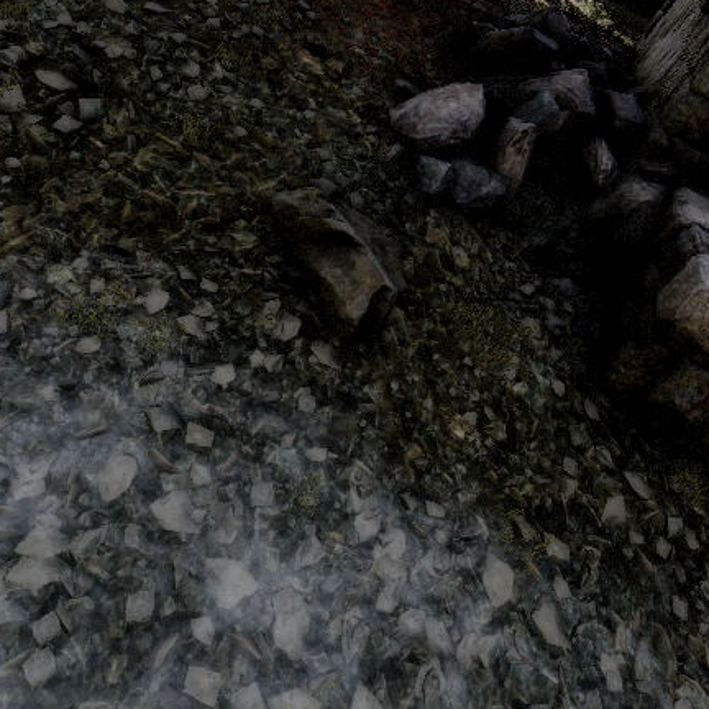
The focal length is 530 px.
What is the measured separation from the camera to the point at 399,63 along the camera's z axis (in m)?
5.60

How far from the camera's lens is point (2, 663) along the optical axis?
248 cm

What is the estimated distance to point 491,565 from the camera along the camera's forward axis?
351 cm

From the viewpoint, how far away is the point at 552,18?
243 inches

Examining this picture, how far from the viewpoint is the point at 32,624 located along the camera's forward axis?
8.36 ft

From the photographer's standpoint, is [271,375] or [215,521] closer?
[215,521]

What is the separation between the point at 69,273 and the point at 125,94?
1.81 meters

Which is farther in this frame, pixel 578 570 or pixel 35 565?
pixel 578 570

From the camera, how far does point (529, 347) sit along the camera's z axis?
177 inches

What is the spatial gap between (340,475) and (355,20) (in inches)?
201

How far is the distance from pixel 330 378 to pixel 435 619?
1.61 m

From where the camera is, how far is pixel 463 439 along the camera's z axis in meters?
3.88

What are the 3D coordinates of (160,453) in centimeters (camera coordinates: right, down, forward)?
(-112, 56, 303)

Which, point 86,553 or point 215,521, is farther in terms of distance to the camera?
point 215,521

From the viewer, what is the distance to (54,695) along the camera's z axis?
8.20 ft

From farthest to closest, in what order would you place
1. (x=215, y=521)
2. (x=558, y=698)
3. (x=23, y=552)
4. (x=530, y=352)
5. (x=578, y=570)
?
(x=530, y=352)
(x=578, y=570)
(x=558, y=698)
(x=215, y=521)
(x=23, y=552)

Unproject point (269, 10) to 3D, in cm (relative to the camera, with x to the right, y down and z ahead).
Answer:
(-89, -361, 524)

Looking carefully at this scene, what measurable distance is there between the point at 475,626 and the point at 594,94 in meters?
5.59

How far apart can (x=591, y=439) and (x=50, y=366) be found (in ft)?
12.9

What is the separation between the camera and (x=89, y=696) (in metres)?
2.54

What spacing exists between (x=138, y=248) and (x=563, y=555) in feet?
11.8

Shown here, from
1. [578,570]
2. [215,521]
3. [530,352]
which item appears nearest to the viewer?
[215,521]

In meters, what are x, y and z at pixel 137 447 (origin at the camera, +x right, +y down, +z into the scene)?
(-1.27, 0.53, 3.08)
